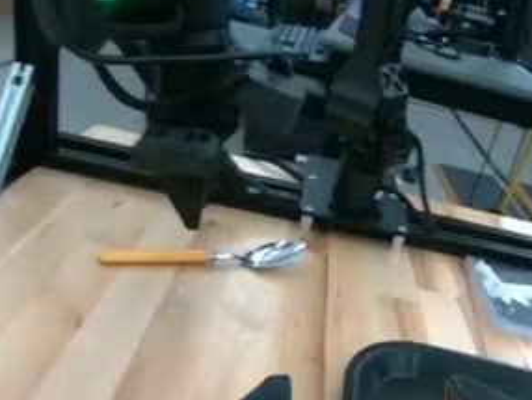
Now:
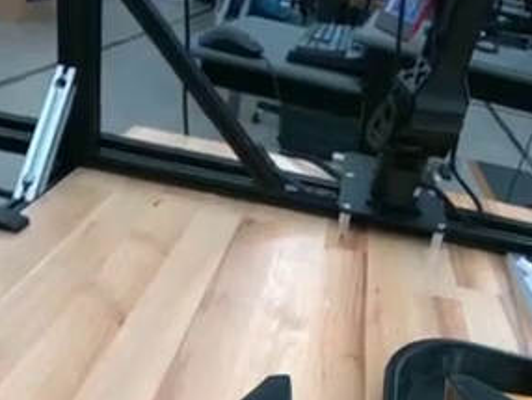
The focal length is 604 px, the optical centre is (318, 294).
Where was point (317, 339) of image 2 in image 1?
[277, 342]
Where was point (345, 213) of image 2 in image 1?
[306, 215]
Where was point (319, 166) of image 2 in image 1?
[281, 168]
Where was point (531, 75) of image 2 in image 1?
[491, 82]
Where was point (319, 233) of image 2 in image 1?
[280, 235]
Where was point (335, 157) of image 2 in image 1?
[298, 159]
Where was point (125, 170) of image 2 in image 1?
[85, 170]
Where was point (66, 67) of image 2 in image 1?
[22, 64]
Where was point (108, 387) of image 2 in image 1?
[64, 391]
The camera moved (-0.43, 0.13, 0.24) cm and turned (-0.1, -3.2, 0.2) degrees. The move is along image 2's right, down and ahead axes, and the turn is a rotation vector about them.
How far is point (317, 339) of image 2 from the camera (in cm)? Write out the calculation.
Same point in image 1: (277, 342)
Lens distortion: small
Corrected for the turn = (277, 342) rotated by (0.1, 3.2, -0.2) degrees = (311, 341)
Shift in x = 311 - 317 = -6 px, too small to triangulate
Estimated depth ≈ 48.6 cm
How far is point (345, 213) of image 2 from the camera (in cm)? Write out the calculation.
Same point in image 1: (306, 215)
Lens distortion: small
Corrected for the turn = (306, 215) rotated by (0.1, 3.2, -0.2) degrees = (339, 214)
Shift in x = 339 - 345 = -6 px, too small to triangulate
Estimated depth ≈ 68.0 cm
